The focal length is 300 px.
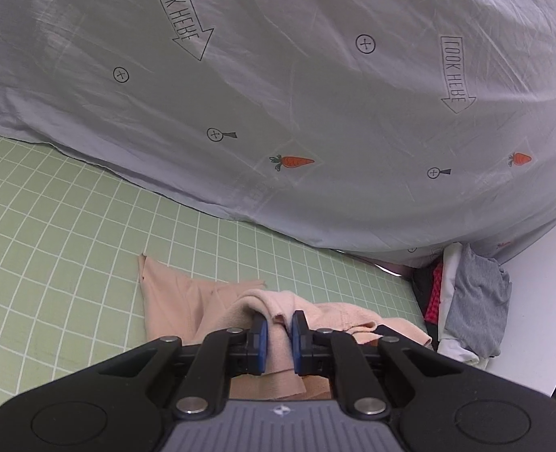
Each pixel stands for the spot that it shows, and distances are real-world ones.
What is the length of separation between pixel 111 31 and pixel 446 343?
2.669 feet

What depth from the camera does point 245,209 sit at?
0.491m

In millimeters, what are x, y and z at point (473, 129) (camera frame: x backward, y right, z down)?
(-390, 308, -160)

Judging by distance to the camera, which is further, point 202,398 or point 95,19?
point 95,19

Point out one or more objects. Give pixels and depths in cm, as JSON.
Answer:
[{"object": "green gridded mat", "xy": [39, 255], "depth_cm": 25.3}]

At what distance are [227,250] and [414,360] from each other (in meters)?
0.356

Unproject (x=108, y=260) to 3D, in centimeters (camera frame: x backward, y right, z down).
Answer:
(-30.4, -19.3, 3.7)

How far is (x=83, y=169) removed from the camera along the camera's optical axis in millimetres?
357

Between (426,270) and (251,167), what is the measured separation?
511 mm

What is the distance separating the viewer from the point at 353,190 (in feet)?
1.568

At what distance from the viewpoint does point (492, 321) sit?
21.58 inches

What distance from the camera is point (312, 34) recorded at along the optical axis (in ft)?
0.955

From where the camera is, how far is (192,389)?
0.205 ft

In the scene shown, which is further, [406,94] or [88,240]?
[406,94]

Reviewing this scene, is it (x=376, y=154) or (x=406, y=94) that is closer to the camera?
(x=406, y=94)

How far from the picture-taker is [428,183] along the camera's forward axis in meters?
0.474

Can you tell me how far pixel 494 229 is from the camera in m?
0.616

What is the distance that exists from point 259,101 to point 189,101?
9.0 centimetres
